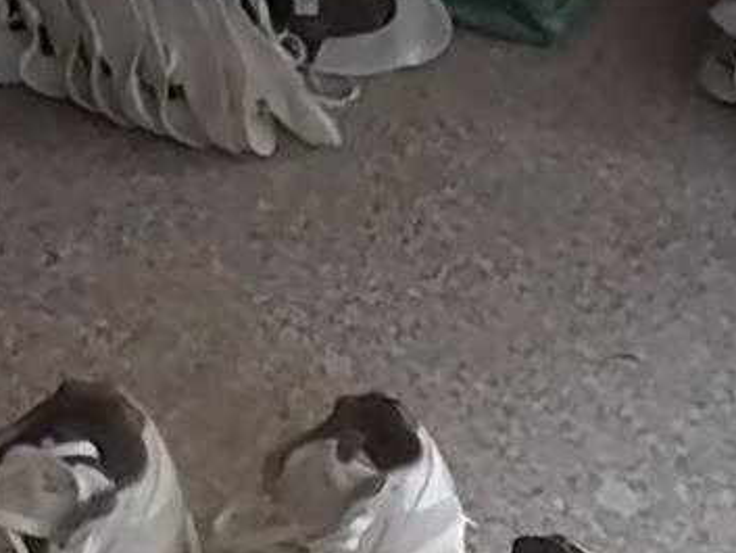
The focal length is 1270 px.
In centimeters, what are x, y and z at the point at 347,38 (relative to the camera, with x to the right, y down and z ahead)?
(-2.4, -26.5, 140.7)

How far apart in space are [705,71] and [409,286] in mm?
508

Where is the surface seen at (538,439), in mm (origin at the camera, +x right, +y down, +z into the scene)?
(141, 135, 1068)

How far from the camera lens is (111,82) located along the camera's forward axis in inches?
50.73

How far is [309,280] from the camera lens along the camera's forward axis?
117.3 cm

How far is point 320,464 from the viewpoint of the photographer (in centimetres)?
81.8

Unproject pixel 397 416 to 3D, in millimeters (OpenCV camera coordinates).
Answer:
(19, 93, 849)

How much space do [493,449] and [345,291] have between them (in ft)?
0.695

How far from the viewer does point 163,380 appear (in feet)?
3.509

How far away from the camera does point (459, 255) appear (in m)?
1.225

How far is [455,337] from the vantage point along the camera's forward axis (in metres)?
1.146

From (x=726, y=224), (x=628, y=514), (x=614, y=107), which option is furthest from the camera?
(x=614, y=107)

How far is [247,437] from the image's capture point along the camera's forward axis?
1.048 meters

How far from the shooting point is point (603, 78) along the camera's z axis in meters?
1.464

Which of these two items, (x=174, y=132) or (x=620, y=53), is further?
(x=620, y=53)

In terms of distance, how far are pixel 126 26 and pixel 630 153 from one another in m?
0.547

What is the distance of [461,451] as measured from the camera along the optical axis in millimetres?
1047

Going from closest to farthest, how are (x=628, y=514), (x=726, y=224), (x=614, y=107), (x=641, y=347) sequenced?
1. (x=628, y=514)
2. (x=641, y=347)
3. (x=726, y=224)
4. (x=614, y=107)

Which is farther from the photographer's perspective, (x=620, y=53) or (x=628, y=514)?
(x=620, y=53)

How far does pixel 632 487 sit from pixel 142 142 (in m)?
0.596

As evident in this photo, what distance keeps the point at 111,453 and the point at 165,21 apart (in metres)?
0.599

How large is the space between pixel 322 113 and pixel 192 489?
1.516ft

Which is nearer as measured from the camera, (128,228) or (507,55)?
(128,228)
